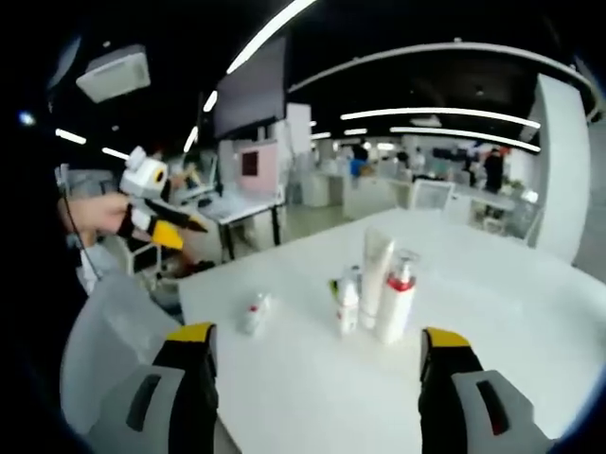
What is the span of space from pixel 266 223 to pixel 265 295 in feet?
6.084

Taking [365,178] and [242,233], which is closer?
[242,233]

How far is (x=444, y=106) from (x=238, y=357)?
17.331 feet

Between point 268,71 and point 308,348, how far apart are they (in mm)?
803

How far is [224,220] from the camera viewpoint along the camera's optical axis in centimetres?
61.7

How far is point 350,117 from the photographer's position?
459.7 centimetres

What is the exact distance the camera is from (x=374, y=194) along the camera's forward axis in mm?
2731

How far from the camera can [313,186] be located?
380.0 cm

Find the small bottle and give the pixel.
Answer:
(348,305)

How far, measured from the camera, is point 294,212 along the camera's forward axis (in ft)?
12.496

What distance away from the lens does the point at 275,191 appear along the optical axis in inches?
29.69

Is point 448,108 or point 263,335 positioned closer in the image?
point 263,335

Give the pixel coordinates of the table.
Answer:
[492, 303]

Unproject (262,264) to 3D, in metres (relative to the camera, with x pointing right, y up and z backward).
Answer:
(-0.158, -0.082, -0.582)

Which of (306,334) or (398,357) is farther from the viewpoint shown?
(306,334)

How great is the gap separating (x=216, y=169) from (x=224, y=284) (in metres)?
1.254

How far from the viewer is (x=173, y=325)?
1.003ft

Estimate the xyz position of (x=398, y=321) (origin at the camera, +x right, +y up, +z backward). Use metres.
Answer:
(0.131, -0.134, -0.281)

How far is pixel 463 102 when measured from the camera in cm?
267.9
